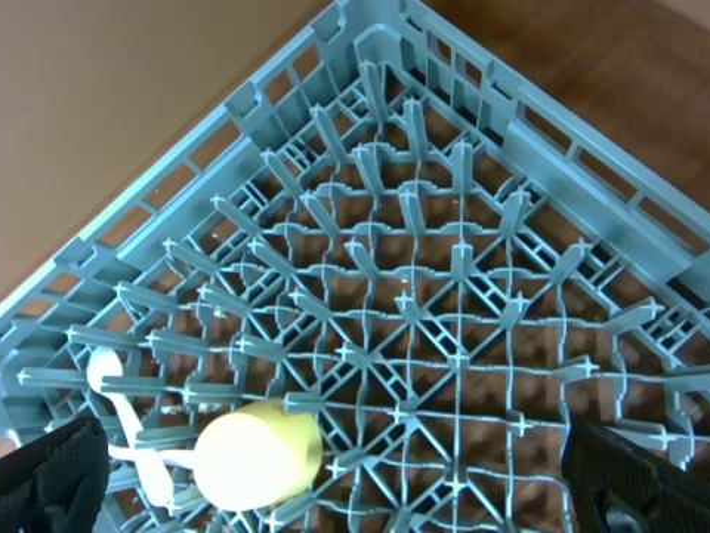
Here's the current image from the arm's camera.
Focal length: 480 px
<question>Distance of the spot at column 67, row 91 relative to the spot at column 419, row 209? Use m. Just the number.</question>
<answer>0.318</answer>
<question>Please determine whether the spot at column 67, row 91 is closer to the camera than the spot at column 30, row 259.</question>
<answer>Yes.</answer>
<question>Depth reading at the spot at column 382, row 212? Use m. Just the number.</question>
<answer>0.429</answer>
<question>Is the spot at column 660, row 55 nearer to the camera than the spot at column 361, row 508, or the other way round?</question>
<answer>spot at column 361, row 508</answer>
